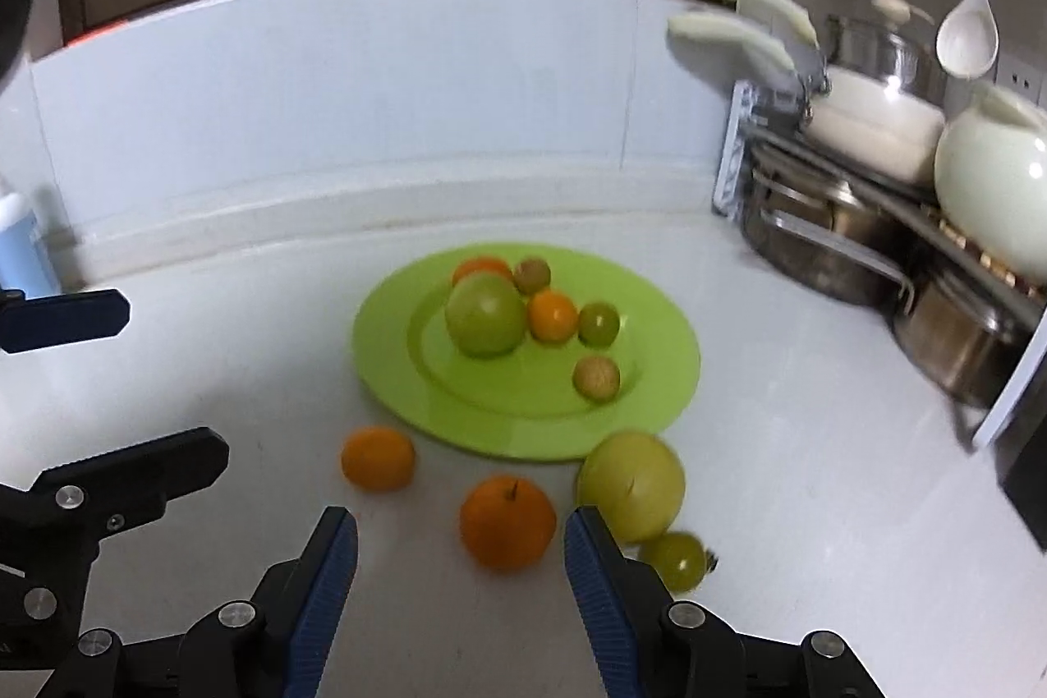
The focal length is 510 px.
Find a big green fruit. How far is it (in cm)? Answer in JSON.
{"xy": [483, 310], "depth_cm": 28.9}
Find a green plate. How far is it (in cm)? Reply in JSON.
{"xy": [519, 406], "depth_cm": 28.0}
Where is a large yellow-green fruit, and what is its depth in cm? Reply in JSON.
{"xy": [628, 477], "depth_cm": 19.5}
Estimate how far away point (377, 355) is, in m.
0.30
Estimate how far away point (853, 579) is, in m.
0.19
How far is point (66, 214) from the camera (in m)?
0.38
